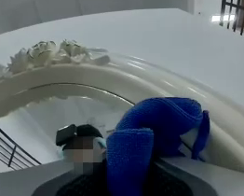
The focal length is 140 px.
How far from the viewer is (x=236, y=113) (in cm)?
9.2

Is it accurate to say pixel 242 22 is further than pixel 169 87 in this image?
Yes

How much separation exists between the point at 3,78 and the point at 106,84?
20.4 cm

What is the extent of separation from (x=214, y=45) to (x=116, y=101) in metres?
0.26

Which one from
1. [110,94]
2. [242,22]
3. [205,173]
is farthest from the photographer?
[242,22]

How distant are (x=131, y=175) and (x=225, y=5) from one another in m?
3.34

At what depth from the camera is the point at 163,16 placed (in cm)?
50.9

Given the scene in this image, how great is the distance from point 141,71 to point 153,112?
7.0 cm

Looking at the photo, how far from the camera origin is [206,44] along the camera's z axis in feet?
0.90

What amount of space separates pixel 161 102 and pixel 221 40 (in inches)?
12.46

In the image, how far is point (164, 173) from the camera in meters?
0.08

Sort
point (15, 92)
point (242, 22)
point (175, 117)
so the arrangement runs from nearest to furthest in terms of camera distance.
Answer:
point (175, 117) → point (15, 92) → point (242, 22)

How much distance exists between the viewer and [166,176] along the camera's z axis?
0.08 m

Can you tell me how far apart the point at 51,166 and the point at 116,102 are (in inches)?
4.82

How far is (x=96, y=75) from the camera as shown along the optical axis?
188 millimetres

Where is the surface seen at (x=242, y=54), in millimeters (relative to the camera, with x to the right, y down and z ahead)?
(247, -82, 225)

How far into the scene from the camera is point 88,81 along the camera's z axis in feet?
0.67

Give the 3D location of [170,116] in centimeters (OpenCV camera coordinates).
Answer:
(3.4, 1.3, 9.6)

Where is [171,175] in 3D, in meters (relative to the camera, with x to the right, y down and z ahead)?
(0.027, 0.044, 0.072)

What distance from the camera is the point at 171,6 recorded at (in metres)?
3.21

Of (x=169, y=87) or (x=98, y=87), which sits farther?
(x=98, y=87)

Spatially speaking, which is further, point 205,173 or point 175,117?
point 175,117

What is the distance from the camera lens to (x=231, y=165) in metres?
0.08
